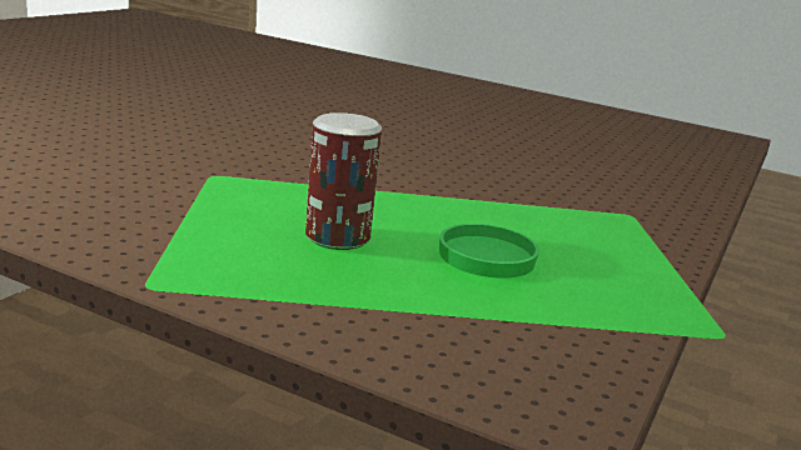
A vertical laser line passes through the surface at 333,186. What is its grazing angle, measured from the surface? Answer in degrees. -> 0
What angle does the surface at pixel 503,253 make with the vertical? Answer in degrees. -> 90
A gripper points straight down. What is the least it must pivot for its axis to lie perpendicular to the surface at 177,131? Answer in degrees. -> 0
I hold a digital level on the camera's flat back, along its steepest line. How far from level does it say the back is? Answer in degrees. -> 68
